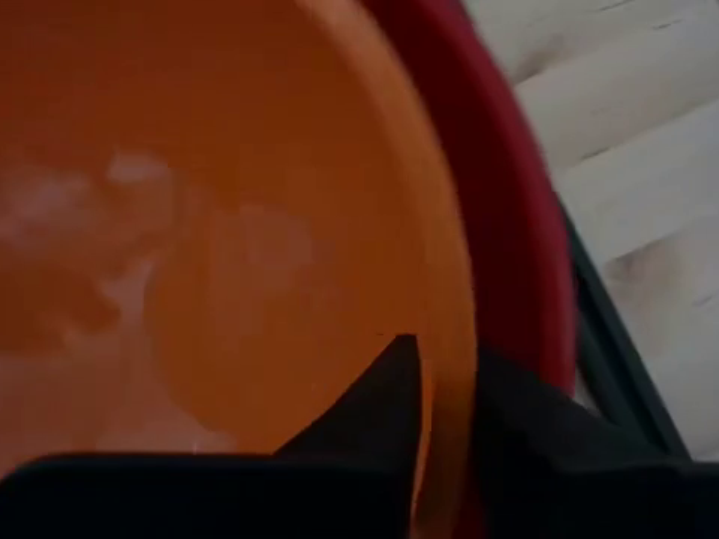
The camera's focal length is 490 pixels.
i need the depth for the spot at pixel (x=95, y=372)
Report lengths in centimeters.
17.4 cm or so.
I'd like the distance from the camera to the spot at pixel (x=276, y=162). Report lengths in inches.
Looks like 6.1 in.
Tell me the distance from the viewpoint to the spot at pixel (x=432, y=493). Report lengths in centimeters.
It's 8.4 cm away.
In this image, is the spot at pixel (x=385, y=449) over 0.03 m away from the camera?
Yep
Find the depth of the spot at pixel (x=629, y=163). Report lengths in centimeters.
Looks like 21.5 cm.
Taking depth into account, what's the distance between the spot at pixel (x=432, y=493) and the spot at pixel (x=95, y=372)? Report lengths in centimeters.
Estimated: 13.9 cm.
